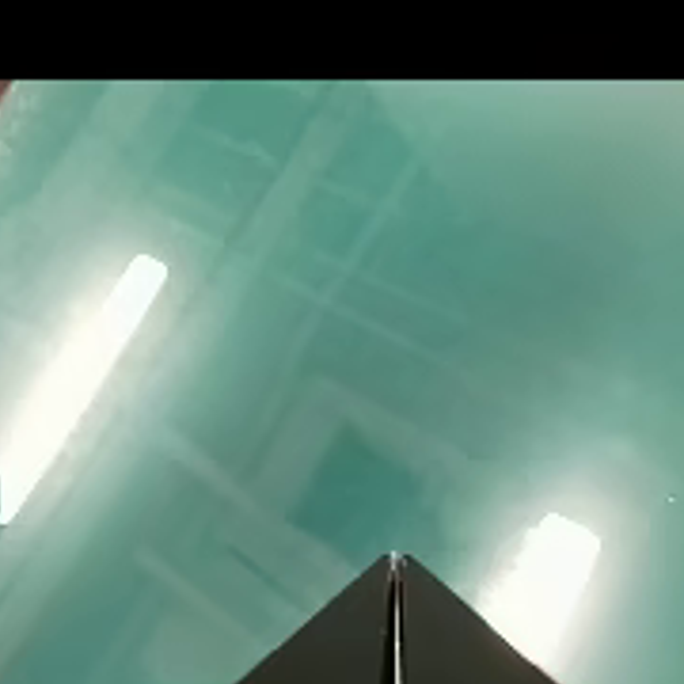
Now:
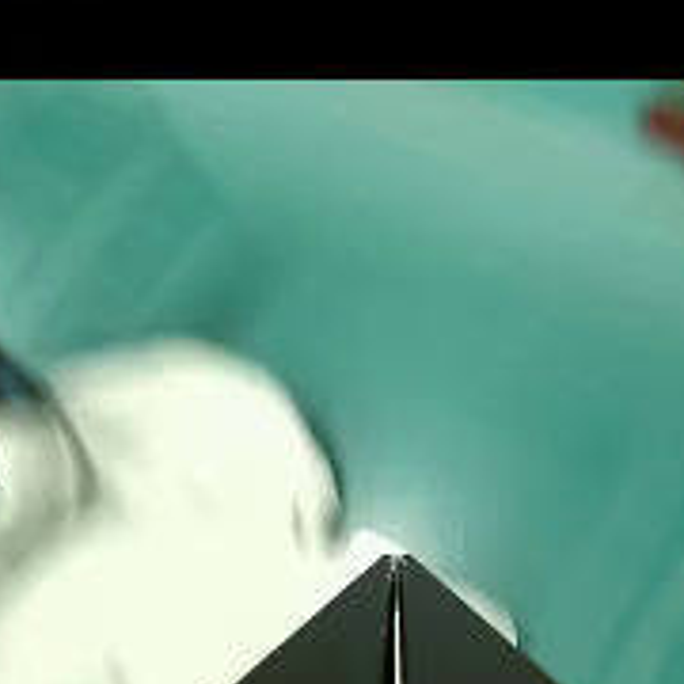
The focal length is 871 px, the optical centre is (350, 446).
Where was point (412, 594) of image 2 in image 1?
on the gripper
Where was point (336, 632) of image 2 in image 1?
on the gripper
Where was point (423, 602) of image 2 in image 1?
on the gripper
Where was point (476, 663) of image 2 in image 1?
on the gripper
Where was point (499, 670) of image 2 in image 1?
on the gripper
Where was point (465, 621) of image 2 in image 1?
on the gripper
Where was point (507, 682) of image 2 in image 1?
on the gripper
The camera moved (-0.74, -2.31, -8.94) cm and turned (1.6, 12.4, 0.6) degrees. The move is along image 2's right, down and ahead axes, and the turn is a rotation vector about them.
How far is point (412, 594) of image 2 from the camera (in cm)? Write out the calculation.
Match in image 1: it moves with the camera, so can't triangulate
Estimated depth ≈ 14.7 cm
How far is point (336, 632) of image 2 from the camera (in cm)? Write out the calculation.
Match in image 1: it moves with the camera, so can't triangulate
Estimated depth ≈ 12.9 cm
